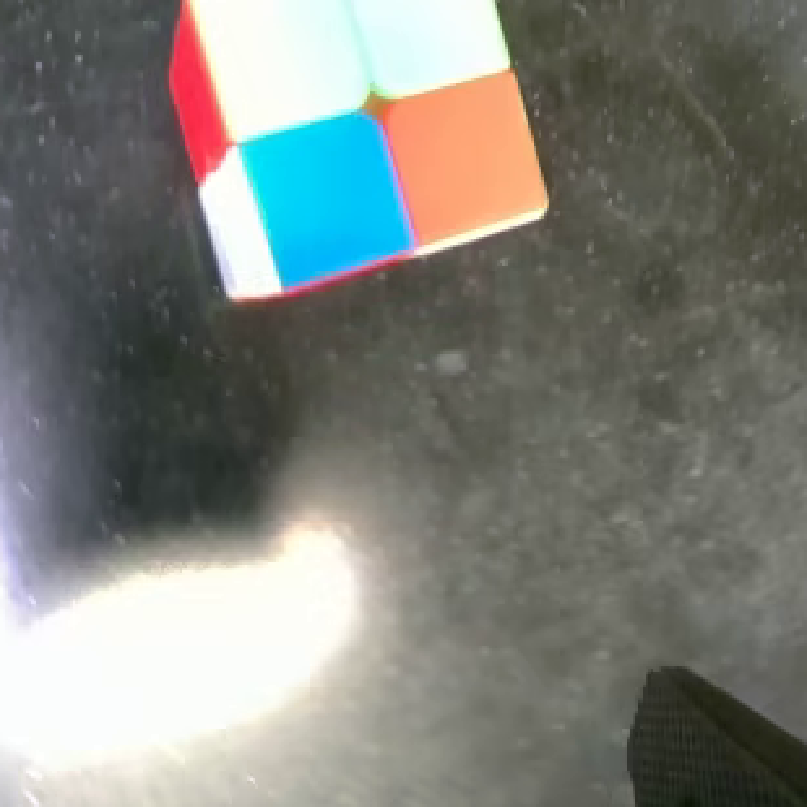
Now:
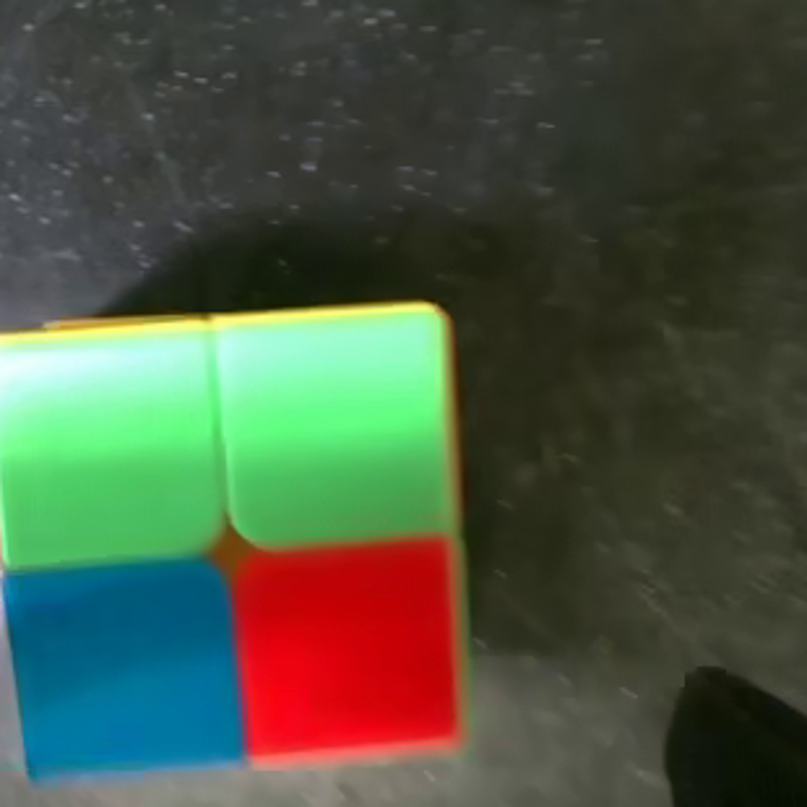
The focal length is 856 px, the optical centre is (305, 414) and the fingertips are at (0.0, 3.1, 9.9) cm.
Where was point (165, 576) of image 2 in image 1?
[342, 126]
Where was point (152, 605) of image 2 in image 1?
[337, 149]
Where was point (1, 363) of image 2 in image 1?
[207, 1]
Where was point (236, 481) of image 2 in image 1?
[374, 56]
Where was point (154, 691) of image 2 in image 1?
[349, 209]
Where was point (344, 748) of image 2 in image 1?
[474, 229]
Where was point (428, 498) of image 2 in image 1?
[492, 44]
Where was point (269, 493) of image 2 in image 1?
[395, 60]
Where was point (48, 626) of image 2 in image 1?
[276, 173]
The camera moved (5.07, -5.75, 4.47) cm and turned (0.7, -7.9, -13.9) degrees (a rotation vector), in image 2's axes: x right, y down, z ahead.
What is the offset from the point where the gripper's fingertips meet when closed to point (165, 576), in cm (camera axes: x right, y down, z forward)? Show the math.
In image 1: (342, 126)
Lens distortion: small
With the camera's turn undone = (342, 126) rotated by (-0.7, 7.9, 13.9) degrees = (529, 164)
Disparity in y = 164 − 576 = -412 px
Pixels from centre = 164 − 414 = -250 px
Depth = (focal length × move down − pixels from centre × move ahead) / disparity = (856 × (-5.75) − (-250) × 4.47) / (-412) = (-4922 − (-1117.5)) / (-412) = -3804.5 / (-412) = 9.2 cm
Right of the camera = (x − centre x) × depth / focal length = (165 − 305) × 9.2 / 856 = -1.5 cm
Down from the camera = (y − centre y) × depth / focal length = (576 − 414) × 9.2 / 856 = 1.7 cm
From the fingertips = (right, down, depth) − fingertips = (-1.5, 1.7, 9.2) − (0.0, 3.1, 9.9) = (-1.5, -1.4, -0.7) cm
If I closed now, would that point be between the fingertips? maybe
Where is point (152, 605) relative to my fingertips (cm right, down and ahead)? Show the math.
In image 1: (337, 149)
Lens distortion: small
With the camera's turn undone = (337, 149) rotated by (-0.7, 7.9, 13.9) degrees = (518, 185)
Disparity in y = 185 − 605 = -420 px
Pixels from centre = 185 − 414 = -229 px
Depth = (focal length × move down − pixels from centre × move ahead) / disparity = (856 × (-5.75) − (-229) × 4.47) / (-420) = (-4922 − (-1023.63)) / (-420) = -3898.37 / (-420) = 9.3 cm
Right of the camera = (x − centre x) × depth / focal length = (152 − 305) × 9.3 / 856 = -1.7 cm
Down from the camera = (y − centre y) × depth / focal length = (605 − 414) × 9.3 / 856 = 2.1 cm
From the fingertips = (right, down, depth) − fingertips = (-1.7, 2.1, 9.3) − (0.0, 3.1, 9.9) = (-1.7, -1.0, -0.6) cm
If I closed now, would that point be between the fingertips? maybe
